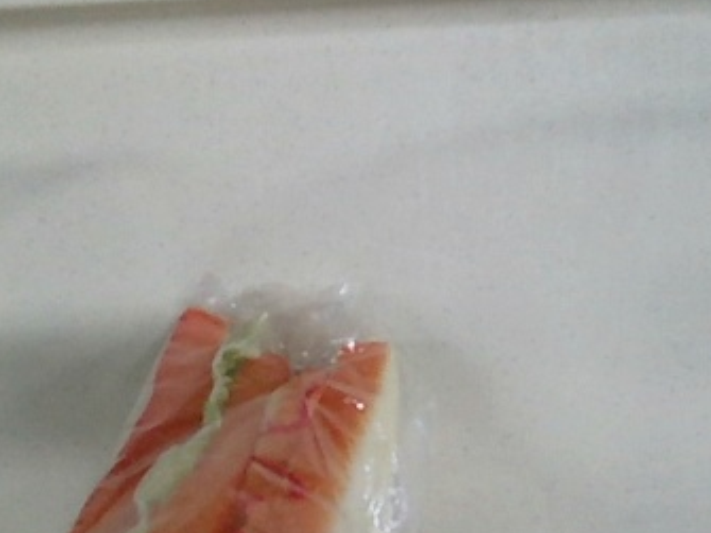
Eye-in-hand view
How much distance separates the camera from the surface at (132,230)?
19.4 centimeters
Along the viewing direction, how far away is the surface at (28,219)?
19.3 centimeters
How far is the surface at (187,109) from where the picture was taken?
19.4 centimeters
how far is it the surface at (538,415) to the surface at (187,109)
11.2 centimeters
